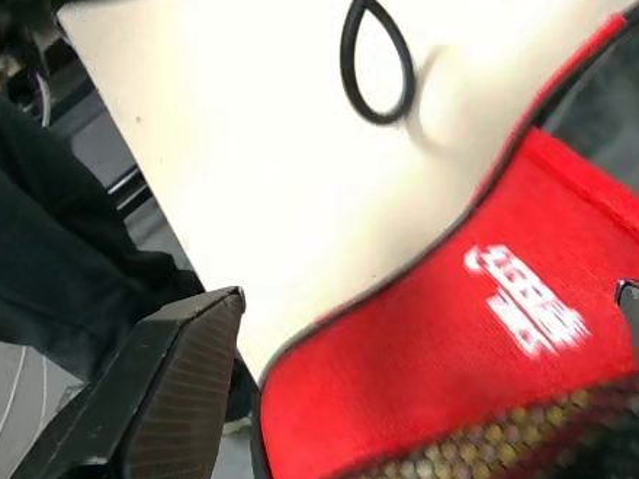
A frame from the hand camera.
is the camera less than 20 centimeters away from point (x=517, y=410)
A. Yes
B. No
A. Yes
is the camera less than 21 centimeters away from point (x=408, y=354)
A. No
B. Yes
B. Yes
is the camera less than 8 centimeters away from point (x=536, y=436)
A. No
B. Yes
A. No
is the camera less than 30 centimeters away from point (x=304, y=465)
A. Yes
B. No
A. Yes
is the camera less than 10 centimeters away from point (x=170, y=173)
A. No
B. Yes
A. No
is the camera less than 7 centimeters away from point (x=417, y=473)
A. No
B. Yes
A. No
